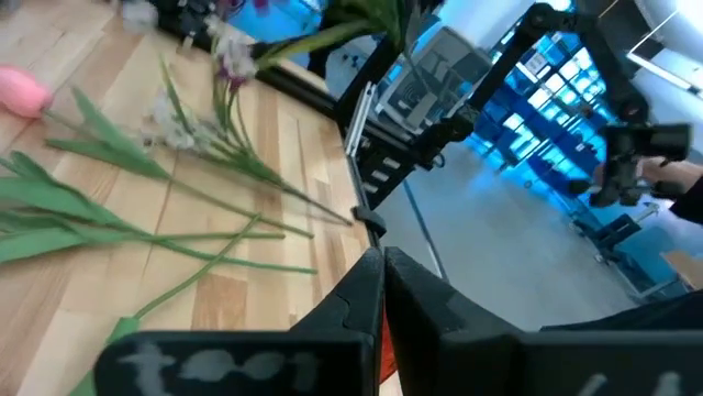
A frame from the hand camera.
<question>what is distance of pixel 379,70 to the camera</question>
<answer>69.3 centimetres</answer>
<question>In terms of distance to the camera, which is greater: pixel 82,132 or pixel 118,323?</question>
<answer>pixel 82,132</answer>
<question>Pixel 307,211 vs pixel 87,163: is the first one farther from the camera? (Y/N)</question>
<answer>Y</answer>
<question>Pixel 242,241 is how far from the camera?</question>
<answer>37.9 centimetres</answer>
<question>What's the z-distance of pixel 264,298 from the camera?</question>
<answer>34.7 centimetres</answer>
<question>Based on this photo, what's the distance between pixel 118,323 and pixel 379,70?</question>
<answer>60.2 centimetres</answer>
<question>Estimate the distance that separates pixel 242,241 and pixel 307,211.</question>
<answer>12.2 centimetres</answer>
